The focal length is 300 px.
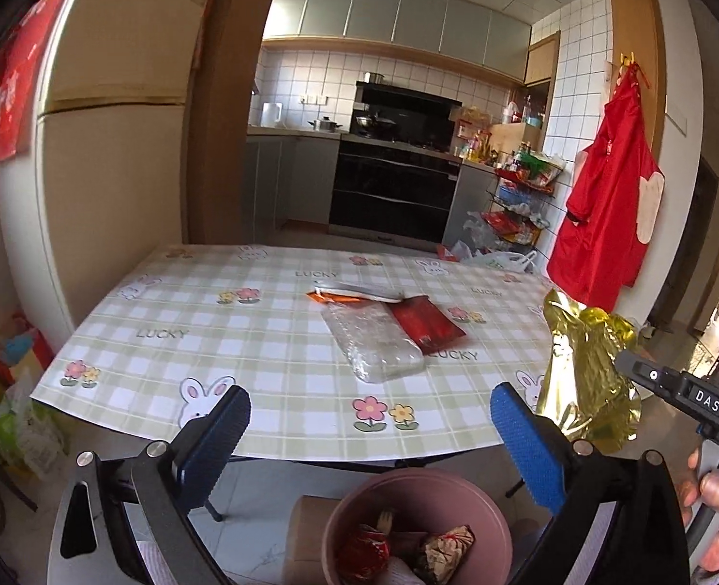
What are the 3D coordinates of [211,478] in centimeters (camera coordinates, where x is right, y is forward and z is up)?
(-4.7, 7.1, -5.7)

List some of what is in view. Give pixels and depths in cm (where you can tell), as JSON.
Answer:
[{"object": "orange wrapper", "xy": [335, 298], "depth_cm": 49.2}, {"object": "green-checked desk", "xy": [225, 346], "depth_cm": 39.6}, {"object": "crumpled brown-and-red wrapper", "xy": [445, 550], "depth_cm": 31.2}, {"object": "crushed red drink can", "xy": [365, 552], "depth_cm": 31.3}, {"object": "white foam net sleeve", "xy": [401, 583]}, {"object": "clear plastic tray", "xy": [375, 346]}]

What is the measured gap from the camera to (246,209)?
4.513 feet

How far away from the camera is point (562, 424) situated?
161mm

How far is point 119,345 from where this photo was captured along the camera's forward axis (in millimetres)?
342

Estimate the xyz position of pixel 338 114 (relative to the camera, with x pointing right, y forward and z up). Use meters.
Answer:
(-0.195, 2.333, 1.603)

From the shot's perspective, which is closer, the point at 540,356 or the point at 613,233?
the point at 540,356

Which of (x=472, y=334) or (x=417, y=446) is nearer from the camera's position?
(x=417, y=446)

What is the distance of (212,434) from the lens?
0.253ft

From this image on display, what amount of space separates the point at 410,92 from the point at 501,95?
0.904m

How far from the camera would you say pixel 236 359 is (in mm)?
378

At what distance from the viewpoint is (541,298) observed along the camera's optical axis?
72.1cm

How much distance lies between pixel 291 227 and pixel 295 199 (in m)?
0.223

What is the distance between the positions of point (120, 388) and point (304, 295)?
1.188ft

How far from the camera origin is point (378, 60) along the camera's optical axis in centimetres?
206.2

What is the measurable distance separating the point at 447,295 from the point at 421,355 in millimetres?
256

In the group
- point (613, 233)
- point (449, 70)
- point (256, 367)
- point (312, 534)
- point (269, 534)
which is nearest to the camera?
point (256, 367)

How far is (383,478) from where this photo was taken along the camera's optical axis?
36.0cm
